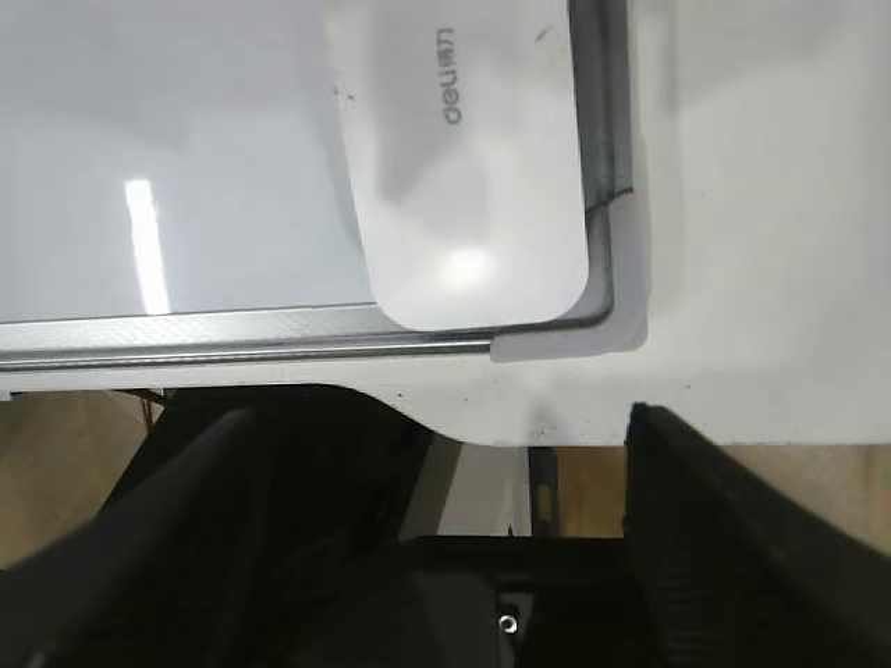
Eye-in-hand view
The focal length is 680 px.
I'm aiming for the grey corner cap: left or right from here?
right
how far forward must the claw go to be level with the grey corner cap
9 cm
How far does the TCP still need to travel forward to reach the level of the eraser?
8 cm
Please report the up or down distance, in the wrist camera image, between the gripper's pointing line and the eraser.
4 cm up
